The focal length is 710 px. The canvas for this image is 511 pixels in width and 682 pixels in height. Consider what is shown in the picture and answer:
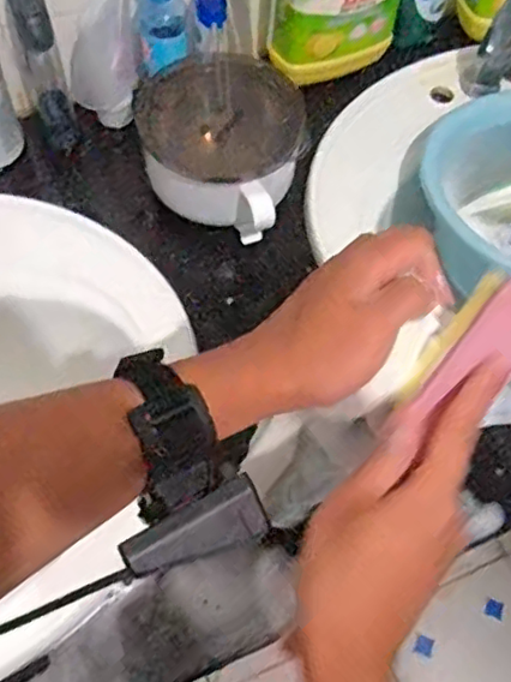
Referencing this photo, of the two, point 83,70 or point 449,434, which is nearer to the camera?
point 449,434

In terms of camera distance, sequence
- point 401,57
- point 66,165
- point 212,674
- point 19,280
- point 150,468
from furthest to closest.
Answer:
point 401,57
point 66,165
point 19,280
point 212,674
point 150,468

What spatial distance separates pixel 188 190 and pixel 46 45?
0.181 metres

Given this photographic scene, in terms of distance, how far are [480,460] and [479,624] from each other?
2.655ft

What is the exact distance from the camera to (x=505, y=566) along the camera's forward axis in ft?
4.267

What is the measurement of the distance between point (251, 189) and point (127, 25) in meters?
0.221

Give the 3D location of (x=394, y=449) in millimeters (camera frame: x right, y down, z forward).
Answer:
(68, 53, 348)

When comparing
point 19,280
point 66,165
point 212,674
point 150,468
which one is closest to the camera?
point 150,468

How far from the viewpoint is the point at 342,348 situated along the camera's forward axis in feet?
1.147

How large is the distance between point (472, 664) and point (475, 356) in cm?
108.9

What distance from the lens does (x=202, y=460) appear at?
33.8cm

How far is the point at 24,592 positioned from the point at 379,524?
1.055ft

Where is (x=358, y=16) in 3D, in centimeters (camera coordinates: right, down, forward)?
(10.8, -34.0, 72.7)

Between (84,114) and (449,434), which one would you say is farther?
(84,114)

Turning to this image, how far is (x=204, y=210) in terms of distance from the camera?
67.2cm

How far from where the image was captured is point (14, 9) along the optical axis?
0.622 meters

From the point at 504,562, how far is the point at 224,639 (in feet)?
3.005

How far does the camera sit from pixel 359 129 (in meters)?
0.762

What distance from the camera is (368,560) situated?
330mm

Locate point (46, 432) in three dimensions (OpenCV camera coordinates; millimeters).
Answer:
(-91, 40, 310)

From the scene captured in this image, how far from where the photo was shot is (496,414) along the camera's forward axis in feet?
1.272

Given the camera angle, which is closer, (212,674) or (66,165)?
(212,674)

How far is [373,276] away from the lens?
1.189 feet
